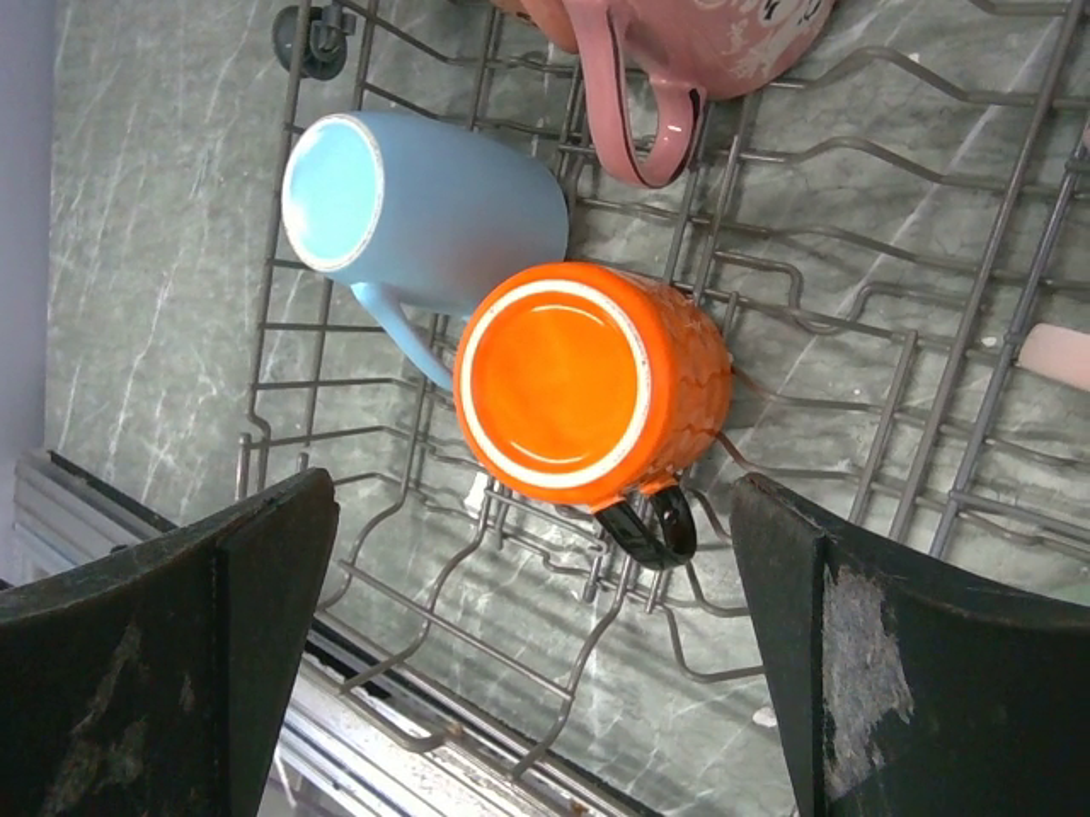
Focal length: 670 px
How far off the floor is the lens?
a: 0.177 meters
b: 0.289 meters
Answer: b
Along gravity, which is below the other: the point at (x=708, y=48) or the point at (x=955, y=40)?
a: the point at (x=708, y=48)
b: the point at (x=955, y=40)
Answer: b
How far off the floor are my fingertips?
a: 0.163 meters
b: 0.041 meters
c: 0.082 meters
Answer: a
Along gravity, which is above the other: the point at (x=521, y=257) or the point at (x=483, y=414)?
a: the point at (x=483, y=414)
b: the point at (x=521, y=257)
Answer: a
